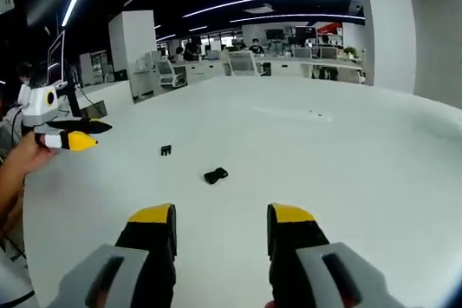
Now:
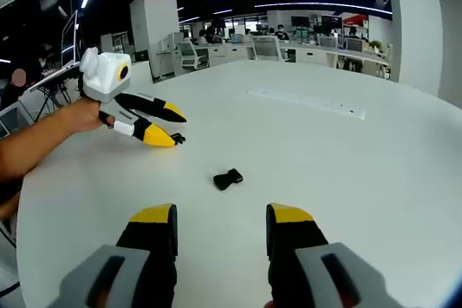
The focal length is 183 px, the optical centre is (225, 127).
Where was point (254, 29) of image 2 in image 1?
[230, 44]
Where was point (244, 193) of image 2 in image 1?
[228, 188]
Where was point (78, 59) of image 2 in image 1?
[63, 78]
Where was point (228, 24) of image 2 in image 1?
[204, 41]
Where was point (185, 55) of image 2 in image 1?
[163, 73]
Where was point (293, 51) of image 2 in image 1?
[268, 64]
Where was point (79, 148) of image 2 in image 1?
[72, 163]
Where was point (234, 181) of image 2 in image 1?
[221, 177]
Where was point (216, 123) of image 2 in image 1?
[198, 134]
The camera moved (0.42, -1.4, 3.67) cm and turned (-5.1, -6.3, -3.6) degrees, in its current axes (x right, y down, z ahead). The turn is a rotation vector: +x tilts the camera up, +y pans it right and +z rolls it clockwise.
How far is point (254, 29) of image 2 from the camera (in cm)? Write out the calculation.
In image 1: (230, 44)
Lens distortion: too large to triangulate
Estimated depth ≈ 489.9 cm
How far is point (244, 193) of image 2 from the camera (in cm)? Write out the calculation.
In image 1: (228, 188)
Lens distortion: small
Without the rotation = (228, 188) rotated by (5.1, 6.3, 3.6) degrees = (245, 171)
Disparity in y = 171 - 193 = -22 px
Pixels from centre = 171 - 127 = 44 px
Depth = (focal length · move down - pixels from centre · move ahead) / disparity = (183 · (-1.4) - 44 · 3.67) / (-22) = (-256.2 - 161.48) / (-22) = -417.68 / (-22) = 19.0 cm
